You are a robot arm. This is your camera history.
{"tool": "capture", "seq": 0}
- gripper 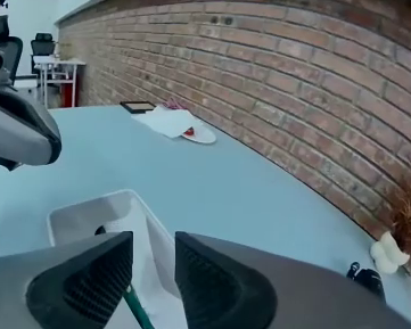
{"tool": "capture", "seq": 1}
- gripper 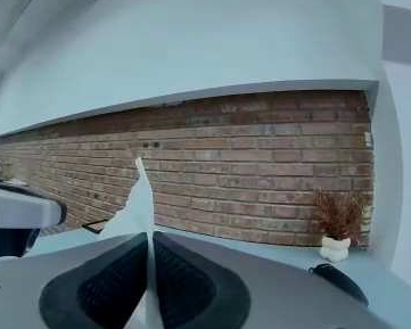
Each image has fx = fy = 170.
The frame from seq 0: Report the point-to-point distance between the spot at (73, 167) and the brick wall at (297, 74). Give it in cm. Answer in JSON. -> {"value_cm": 70}
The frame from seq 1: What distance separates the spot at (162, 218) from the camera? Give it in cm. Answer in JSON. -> {"value_cm": 89}
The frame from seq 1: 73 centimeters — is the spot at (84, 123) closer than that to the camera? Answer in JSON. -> {"value": false}
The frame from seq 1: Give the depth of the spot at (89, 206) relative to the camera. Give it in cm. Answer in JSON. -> {"value_cm": 103}
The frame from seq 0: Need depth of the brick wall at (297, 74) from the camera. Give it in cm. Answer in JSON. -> {"value_cm": 53}
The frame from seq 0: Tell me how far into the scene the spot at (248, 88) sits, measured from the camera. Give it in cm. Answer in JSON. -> {"value_cm": 64}
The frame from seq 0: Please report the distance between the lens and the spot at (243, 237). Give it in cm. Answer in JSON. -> {"value_cm": 31}
